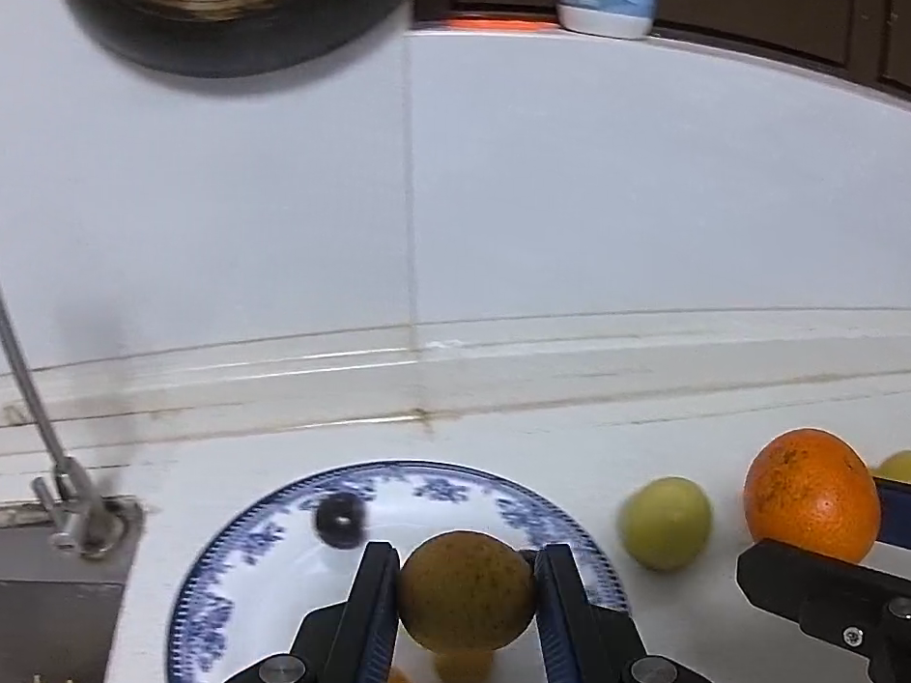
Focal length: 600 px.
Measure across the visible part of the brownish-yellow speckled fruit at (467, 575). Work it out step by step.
Real size ~ 2.4 cm
Endpoints: (467, 530), (467, 651)
Size in pixels = 651 - 530 = 121 px
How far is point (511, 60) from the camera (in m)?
0.289
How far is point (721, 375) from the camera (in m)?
0.428
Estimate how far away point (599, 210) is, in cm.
35.2
